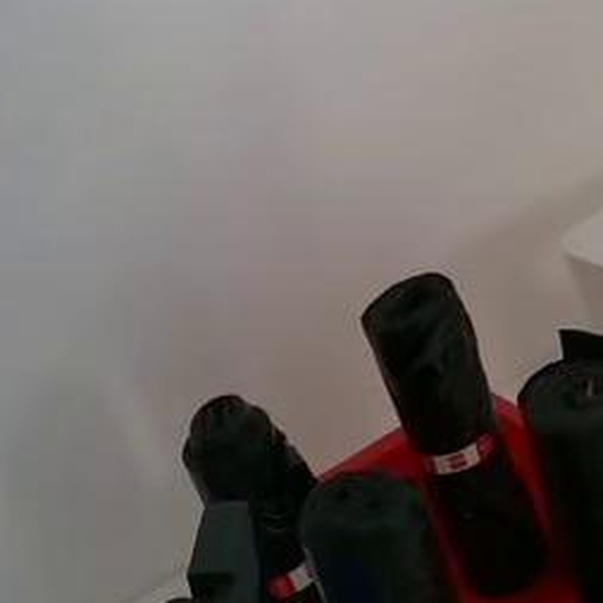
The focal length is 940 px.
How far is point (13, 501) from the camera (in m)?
0.491
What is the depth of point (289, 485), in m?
0.361
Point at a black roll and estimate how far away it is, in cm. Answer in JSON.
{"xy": [418, 330], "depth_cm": 39.1}
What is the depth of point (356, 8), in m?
0.536
